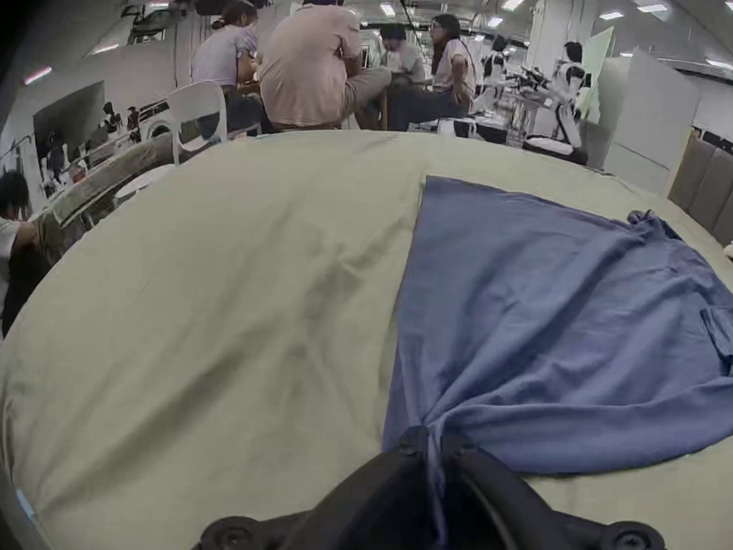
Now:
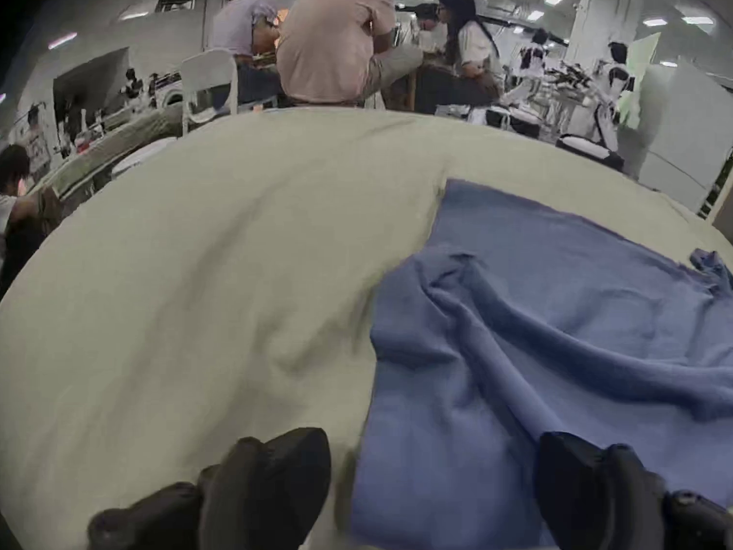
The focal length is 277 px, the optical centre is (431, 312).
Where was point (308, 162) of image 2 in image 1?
[324, 172]
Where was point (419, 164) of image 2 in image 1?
[404, 169]
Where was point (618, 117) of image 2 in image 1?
[578, 114]
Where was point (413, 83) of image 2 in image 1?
[385, 103]
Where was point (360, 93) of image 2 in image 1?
[340, 115]
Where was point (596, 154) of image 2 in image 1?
[560, 151]
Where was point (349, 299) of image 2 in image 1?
[379, 236]
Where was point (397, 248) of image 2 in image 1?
[401, 214]
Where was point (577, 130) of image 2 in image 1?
[542, 131]
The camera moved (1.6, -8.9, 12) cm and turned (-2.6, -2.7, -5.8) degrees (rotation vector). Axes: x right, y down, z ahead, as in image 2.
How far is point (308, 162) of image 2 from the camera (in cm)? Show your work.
In image 1: (324, 172)
Lens distortion: too large to triangulate
Estimated depth ≈ 29.9 cm
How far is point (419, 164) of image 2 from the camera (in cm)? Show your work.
In image 1: (404, 169)
Lens distortion: too large to triangulate
Estimated depth ≈ 32.8 cm
